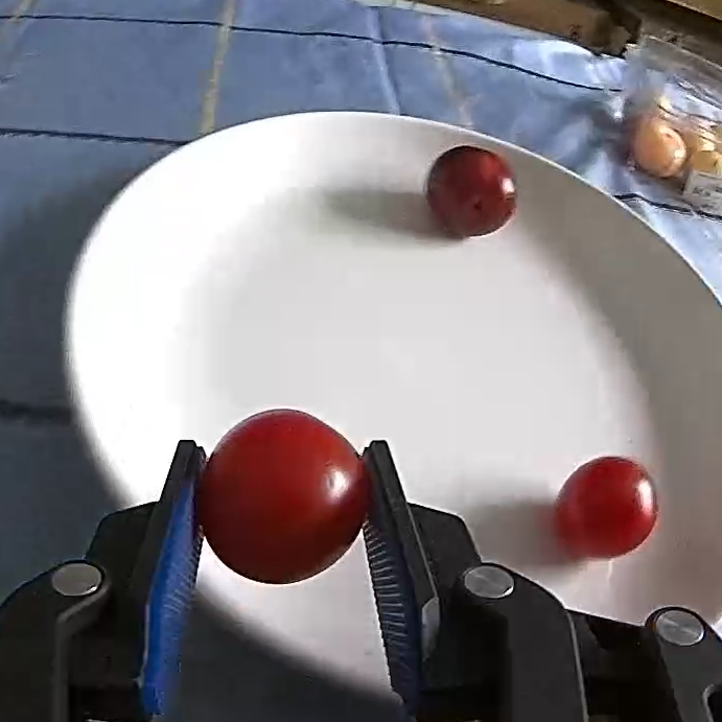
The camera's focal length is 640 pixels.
(1) Estimate depth: the white oval plate. (Unit: mm) No need to be exact.
Solution: 248
(2) Ignore everything else; how wide is the small round red fruit at pixel (283, 483) in mm? No need to be exact.
Solution: 29
(3) How much is the distance from the small round red fruit at pixel (283, 483) to the white oval plate at pixel (278, 261) in mm? No need to be exact.
Solution: 152
